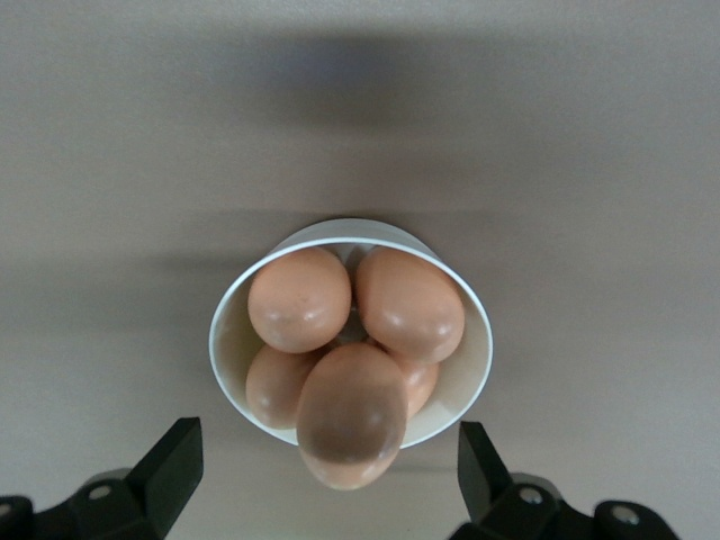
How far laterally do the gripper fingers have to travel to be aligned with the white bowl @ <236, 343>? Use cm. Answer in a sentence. Measured sideways from the fingers, the position of the white bowl @ <236, 343> is 4.5 centimeters to the left.
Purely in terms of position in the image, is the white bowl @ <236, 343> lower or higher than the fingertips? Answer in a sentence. In the image, the white bowl @ <236, 343> appears higher than the fingertips.
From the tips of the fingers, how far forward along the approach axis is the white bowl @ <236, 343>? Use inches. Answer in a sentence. Depth-wise, along the approach, the white bowl @ <236, 343> lies in front of the fingers by 1.3 inches.
